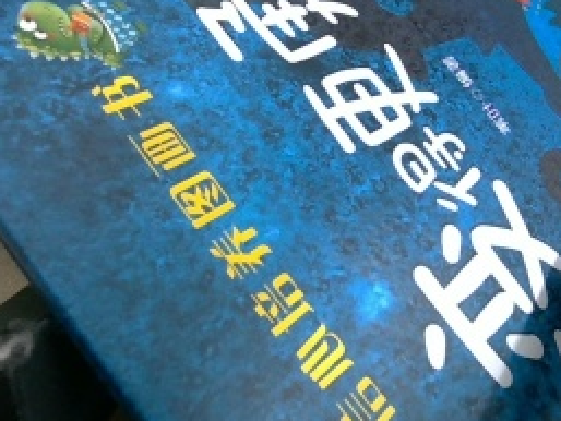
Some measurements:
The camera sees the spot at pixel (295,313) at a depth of seven centimetres.
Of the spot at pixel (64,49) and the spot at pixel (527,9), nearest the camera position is the spot at pixel (64,49).
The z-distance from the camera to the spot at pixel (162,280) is six centimetres.
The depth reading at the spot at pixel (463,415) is seven centimetres.
